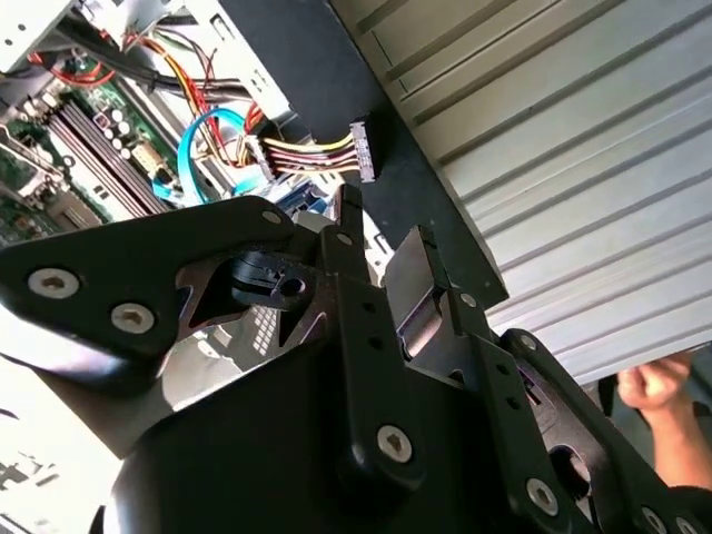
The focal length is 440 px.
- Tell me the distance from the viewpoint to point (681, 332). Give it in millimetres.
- Point (681, 332) sits about 431 mm away.
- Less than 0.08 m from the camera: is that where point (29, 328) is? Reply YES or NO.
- YES
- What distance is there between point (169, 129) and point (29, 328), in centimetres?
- They're about 34.1 cm apart.
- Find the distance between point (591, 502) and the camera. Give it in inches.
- I'd estimate 3.5 in.
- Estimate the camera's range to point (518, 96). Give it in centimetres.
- That's 33.8 cm.
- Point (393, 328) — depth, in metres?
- Somewhere near 0.088 m.
